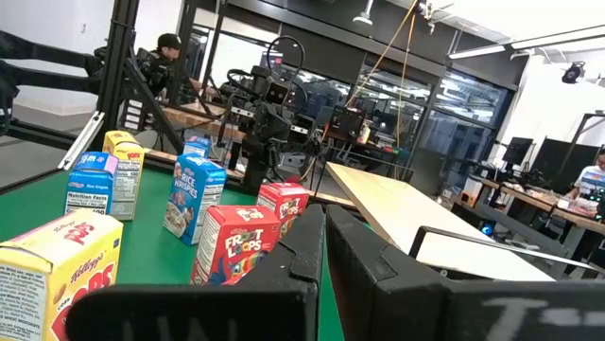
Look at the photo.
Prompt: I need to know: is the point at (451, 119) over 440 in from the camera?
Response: nope

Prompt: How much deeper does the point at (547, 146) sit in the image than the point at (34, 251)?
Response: 122.1 in

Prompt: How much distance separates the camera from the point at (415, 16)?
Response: 166.7 in

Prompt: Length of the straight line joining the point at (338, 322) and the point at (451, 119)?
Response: 191.8 in

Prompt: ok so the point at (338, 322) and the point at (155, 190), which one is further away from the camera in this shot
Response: the point at (155, 190)

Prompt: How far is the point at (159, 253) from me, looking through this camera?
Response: 16.3 in

